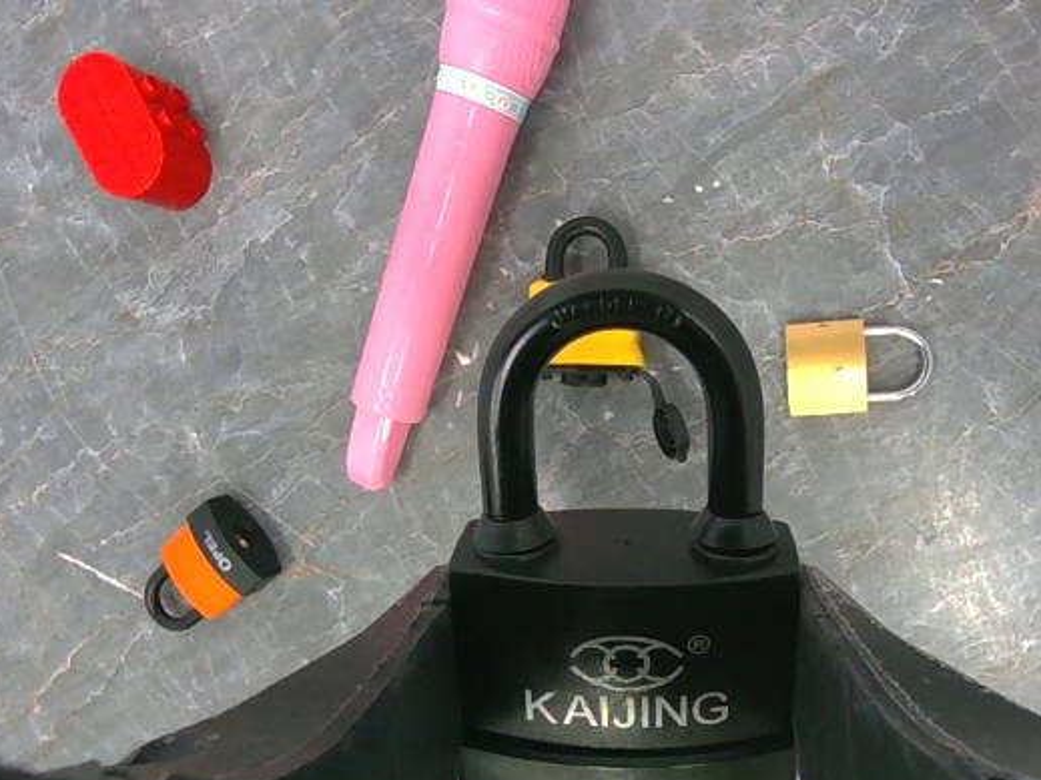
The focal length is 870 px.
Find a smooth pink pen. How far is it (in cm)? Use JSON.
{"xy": [456, 221], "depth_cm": 34.6}
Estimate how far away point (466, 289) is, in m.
0.378
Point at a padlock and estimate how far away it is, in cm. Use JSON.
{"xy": [626, 752], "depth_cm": 13.4}
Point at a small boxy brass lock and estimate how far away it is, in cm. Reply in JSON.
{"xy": [851, 367], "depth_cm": 33.9}
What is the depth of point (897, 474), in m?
0.354
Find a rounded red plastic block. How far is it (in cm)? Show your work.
Pixel: (135, 131)
Edge pixels: (81, 158), (191, 103)
Size in pixels = √((191 − 81)² + (158 − 103)²) = 123 px
Real size ≈ 5.2 cm
Depth = focal length × real size / size in pixels = 870 × 5.2 / 123 = 36.8 cm
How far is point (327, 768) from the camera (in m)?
0.075
